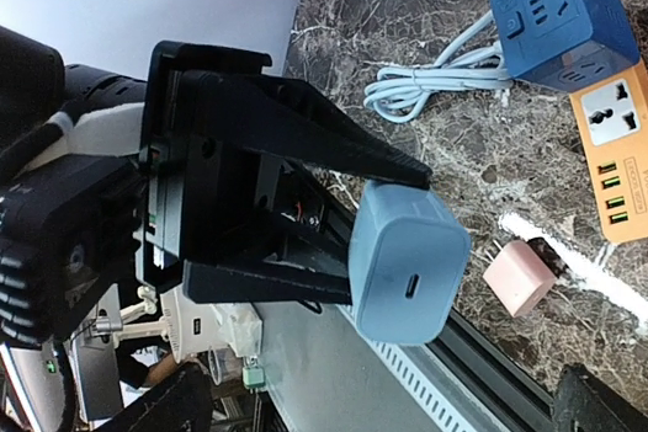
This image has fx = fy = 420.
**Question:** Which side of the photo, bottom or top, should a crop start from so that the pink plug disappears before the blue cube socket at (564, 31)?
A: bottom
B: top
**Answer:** A: bottom

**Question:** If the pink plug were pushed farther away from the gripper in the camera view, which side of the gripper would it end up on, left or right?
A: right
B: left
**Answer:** A: right

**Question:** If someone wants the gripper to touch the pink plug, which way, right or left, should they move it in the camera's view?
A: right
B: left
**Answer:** A: right

